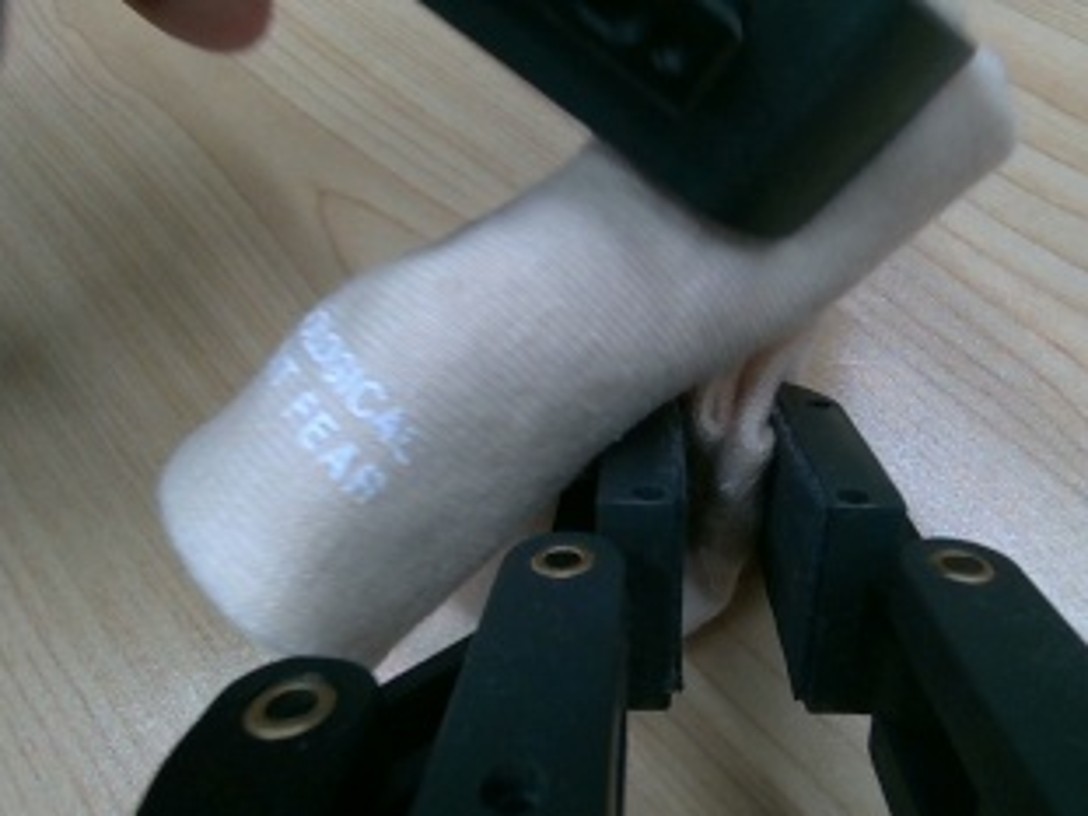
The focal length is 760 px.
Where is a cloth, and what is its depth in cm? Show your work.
Position in the image: (474, 365)
Opposite edges: (232, 617), (923, 226)
Span in pixels = sqrt((923 - 232)^2 + (617 - 226)^2) = 794 px
Physical span: about 7.7 cm
Depth = focal length * physical span / span in pixels = 760 * 7.7 / 794 = 7.4 cm
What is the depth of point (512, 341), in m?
0.071
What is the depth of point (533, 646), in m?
0.057
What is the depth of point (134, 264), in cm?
14.6
